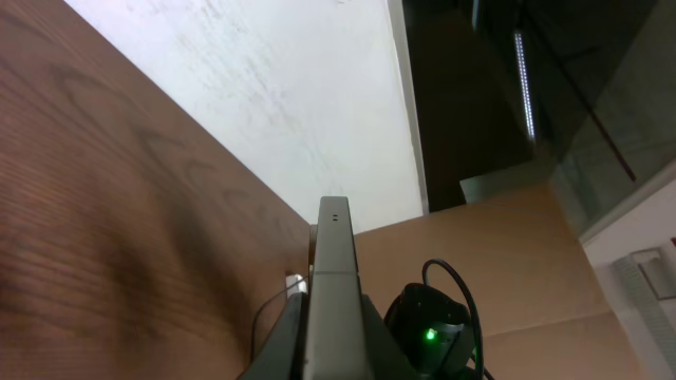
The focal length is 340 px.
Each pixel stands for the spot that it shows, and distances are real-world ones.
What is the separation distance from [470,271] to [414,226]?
0.230 metres

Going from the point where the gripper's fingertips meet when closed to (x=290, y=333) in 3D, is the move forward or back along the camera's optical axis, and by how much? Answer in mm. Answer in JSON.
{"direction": "back", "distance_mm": 24}

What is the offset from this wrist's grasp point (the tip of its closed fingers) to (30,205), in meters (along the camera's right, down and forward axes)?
(-0.264, -0.021, 0.194)

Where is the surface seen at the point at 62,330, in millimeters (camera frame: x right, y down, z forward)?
(-236, 120, 288)

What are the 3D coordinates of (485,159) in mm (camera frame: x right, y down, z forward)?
(421, -89, 998)

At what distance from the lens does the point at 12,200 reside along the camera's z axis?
0.277 metres

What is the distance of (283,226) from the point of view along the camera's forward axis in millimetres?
875

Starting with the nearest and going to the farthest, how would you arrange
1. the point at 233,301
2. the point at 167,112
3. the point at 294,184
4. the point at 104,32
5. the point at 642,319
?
the point at 104,32 < the point at 167,112 < the point at 233,301 < the point at 294,184 < the point at 642,319

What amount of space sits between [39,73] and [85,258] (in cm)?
18.5

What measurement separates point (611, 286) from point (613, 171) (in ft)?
4.954

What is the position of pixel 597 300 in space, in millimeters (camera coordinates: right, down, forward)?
(690, 296, 914)

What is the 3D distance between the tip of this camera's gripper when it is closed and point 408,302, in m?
0.214

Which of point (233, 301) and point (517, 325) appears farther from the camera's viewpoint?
point (517, 325)

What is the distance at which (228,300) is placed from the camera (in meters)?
0.545

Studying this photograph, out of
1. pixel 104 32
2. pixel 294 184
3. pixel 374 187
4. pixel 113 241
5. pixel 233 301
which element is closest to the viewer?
pixel 113 241

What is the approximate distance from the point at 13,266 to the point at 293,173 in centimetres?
56.9

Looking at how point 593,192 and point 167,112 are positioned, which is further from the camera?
point 593,192

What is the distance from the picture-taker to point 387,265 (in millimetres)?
1148

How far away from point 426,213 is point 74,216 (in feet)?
3.329

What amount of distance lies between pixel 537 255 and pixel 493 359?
32.2cm

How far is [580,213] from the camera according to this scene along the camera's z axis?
224.2cm

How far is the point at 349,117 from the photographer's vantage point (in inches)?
26.00

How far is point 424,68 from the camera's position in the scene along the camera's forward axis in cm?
66.7

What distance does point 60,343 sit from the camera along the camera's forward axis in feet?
0.932

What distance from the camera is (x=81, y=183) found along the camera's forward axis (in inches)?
13.51

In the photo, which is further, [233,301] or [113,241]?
[233,301]

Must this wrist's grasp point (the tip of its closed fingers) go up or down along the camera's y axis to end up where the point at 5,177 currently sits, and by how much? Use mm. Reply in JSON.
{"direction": "up", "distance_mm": 44}
